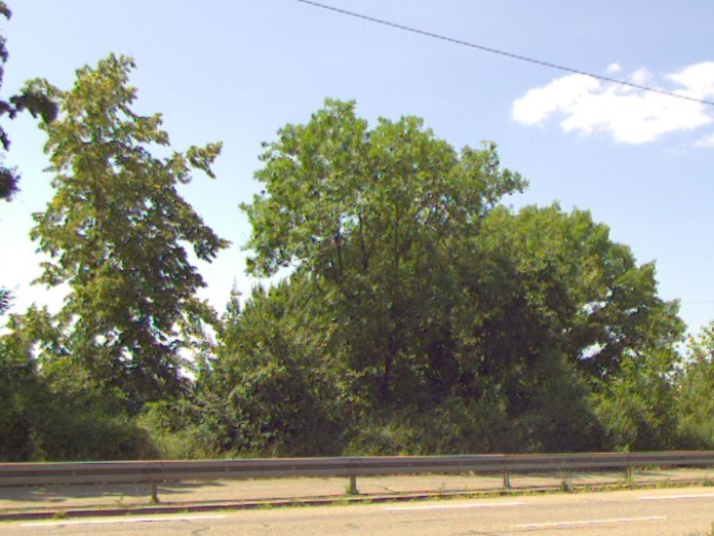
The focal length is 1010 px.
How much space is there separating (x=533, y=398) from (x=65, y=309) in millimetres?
13282

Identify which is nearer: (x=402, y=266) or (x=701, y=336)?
(x=402, y=266)

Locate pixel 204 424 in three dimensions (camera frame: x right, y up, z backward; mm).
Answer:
(-3388, -3359, -22413)

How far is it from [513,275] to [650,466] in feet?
23.1

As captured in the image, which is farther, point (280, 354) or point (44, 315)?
point (44, 315)

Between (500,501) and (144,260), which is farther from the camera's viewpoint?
(144,260)

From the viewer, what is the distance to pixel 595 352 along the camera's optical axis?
3023 inches

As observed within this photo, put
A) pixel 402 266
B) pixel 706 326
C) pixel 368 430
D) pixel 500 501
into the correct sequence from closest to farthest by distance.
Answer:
pixel 500 501, pixel 368 430, pixel 402 266, pixel 706 326

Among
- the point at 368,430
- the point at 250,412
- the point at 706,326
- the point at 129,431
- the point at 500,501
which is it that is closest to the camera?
the point at 500,501

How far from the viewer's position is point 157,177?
86.8ft

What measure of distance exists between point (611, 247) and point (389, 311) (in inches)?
2110

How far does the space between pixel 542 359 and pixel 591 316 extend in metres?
46.9

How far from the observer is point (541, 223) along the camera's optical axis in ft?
240

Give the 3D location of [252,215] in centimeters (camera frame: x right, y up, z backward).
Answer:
(-317, 150, -3161)

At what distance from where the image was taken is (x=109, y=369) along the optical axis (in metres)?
25.0

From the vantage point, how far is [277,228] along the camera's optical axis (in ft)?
95.9

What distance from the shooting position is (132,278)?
82.6 ft

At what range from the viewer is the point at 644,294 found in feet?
249

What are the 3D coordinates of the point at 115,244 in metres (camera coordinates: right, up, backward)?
(-6.05, 0.52, -25.86)

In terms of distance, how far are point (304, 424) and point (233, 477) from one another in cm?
315

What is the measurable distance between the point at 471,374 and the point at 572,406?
173 inches

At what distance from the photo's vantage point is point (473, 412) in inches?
1028

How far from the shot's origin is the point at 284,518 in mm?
14331
